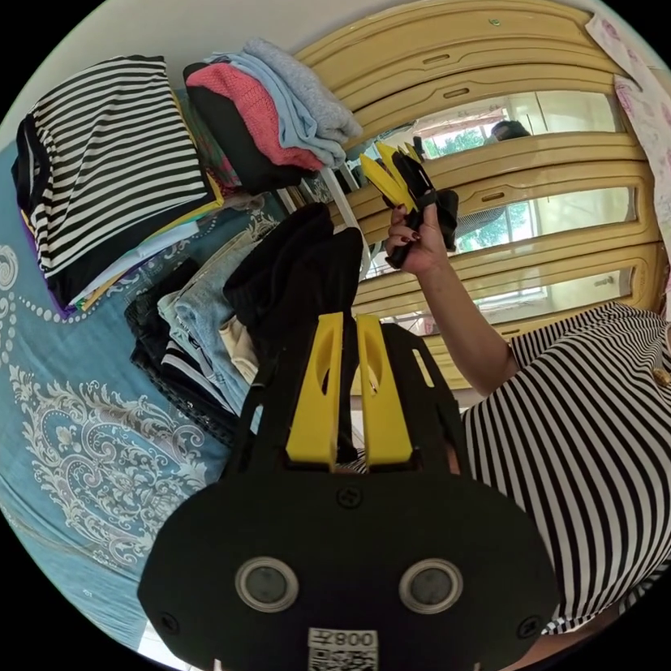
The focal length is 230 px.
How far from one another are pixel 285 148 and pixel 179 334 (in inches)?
14.70

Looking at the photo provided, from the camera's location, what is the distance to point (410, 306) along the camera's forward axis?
98.9 cm

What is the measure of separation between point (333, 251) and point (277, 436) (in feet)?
0.801

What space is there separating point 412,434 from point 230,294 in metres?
0.188

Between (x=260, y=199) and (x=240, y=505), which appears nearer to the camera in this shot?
(x=240, y=505)

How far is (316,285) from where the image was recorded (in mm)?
256

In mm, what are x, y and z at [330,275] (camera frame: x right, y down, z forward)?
(-6, -75, 277)

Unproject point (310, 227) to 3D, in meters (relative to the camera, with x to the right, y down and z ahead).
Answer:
(-0.031, -0.126, 0.249)

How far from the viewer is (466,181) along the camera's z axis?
55.7 cm

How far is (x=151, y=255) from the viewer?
337mm

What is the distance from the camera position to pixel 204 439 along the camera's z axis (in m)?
0.451

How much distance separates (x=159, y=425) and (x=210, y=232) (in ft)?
1.575

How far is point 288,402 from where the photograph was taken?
0.079 metres

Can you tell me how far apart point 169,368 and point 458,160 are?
903 mm

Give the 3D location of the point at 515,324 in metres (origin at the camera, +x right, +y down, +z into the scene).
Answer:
(0.814, -0.045, 0.833)

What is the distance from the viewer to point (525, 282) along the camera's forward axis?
0.688 metres

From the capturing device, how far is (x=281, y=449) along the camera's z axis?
0.065m

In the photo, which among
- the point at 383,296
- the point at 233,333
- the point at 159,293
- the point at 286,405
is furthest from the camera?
the point at 383,296

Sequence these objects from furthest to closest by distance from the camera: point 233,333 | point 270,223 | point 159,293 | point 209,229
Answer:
point 270,223, point 209,229, point 159,293, point 233,333

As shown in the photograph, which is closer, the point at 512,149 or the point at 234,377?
the point at 234,377

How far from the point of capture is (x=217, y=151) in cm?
36.1

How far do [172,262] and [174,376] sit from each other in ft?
0.991

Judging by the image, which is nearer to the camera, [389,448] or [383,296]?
[389,448]
